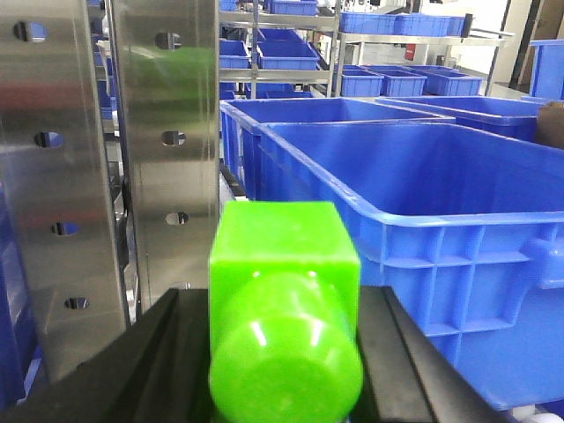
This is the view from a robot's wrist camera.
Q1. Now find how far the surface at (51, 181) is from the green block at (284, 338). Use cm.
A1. around 17.0 cm

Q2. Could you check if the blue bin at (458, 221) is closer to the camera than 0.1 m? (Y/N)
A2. N

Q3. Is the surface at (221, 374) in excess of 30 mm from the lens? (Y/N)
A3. Y

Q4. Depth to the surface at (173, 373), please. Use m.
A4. around 0.081 m

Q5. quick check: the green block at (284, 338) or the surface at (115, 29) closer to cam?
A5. the green block at (284, 338)

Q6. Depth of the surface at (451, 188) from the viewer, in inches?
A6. around 26.1 in

